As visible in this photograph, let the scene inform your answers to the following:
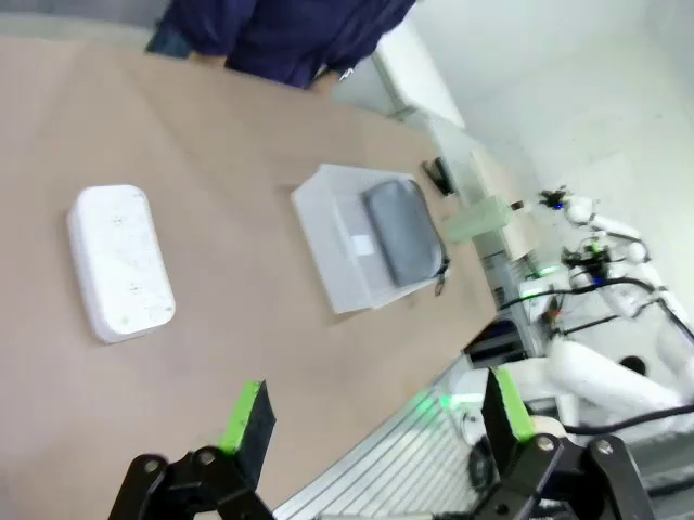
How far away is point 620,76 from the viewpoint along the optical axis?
2.80m

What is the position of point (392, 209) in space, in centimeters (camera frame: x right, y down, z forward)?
(6.7, -12.8, 69.7)

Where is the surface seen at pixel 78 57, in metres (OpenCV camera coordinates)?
(-0.340, -0.274, 0.340)

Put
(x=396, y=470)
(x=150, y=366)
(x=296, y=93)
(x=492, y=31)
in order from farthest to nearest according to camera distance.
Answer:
(x=492, y=31)
(x=396, y=470)
(x=296, y=93)
(x=150, y=366)

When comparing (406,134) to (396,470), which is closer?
(396,470)

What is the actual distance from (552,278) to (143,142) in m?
2.48

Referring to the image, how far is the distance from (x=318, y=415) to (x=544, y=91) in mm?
4088

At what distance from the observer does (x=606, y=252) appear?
955 millimetres

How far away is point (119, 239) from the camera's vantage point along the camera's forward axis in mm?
304

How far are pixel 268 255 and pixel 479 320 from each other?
68.9cm

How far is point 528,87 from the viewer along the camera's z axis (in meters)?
3.46

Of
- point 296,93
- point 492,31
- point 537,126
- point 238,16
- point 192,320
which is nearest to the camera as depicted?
point 192,320

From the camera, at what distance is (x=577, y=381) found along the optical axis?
78.8cm

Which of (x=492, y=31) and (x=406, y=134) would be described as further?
(x=492, y=31)

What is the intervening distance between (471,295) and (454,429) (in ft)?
1.25

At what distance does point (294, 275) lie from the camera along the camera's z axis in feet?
1.76

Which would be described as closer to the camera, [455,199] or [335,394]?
[335,394]

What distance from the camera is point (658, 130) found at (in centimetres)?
269.0

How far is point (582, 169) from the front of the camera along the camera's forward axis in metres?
3.31

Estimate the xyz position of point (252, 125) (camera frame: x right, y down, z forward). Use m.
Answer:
(-0.158, -0.239, 0.557)

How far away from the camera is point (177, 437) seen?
337 millimetres

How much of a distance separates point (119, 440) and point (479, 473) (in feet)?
3.42

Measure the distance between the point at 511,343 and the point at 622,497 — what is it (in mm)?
2347
